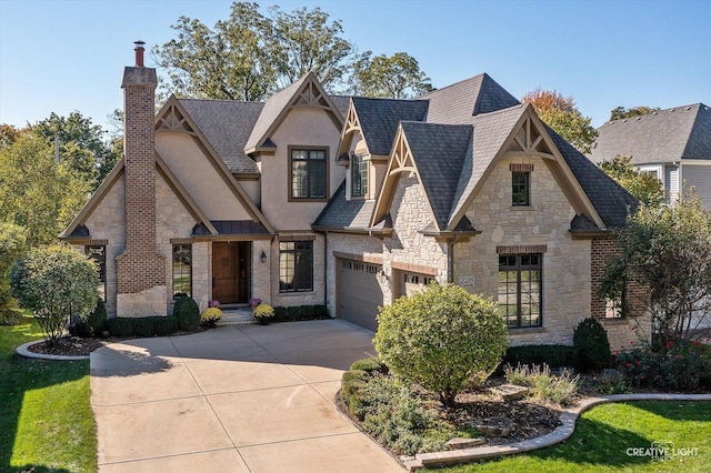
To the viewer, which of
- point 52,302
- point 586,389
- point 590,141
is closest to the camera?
point 586,389

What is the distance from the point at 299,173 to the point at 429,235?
9263 millimetres

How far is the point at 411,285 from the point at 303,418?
6298mm

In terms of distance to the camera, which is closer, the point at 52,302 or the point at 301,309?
the point at 52,302

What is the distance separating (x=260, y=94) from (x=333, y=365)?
88.3 ft

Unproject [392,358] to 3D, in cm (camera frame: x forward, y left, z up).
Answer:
(1166, -68, -223)

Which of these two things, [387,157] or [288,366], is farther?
[387,157]

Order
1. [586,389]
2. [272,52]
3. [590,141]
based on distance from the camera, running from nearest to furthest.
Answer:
[586,389]
[590,141]
[272,52]

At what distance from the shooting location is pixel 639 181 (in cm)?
2631

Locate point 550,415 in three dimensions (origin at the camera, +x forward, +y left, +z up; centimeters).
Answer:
(1175, -360, -331)

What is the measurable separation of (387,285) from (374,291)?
115cm

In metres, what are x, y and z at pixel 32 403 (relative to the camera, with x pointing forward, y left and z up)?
(12.26, 6.21, -3.22)

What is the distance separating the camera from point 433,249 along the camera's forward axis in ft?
50.9

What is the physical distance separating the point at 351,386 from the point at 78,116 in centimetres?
5270

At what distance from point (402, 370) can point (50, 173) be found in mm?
21009

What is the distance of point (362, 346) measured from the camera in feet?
58.0

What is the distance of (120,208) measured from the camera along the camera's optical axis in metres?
20.0

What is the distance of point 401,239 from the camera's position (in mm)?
17297

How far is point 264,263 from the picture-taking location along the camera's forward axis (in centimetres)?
2233

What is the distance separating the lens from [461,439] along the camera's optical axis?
34.1ft

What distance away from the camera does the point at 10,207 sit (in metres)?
25.3

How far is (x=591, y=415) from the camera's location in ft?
39.1

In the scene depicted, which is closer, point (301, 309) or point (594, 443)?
point (594, 443)
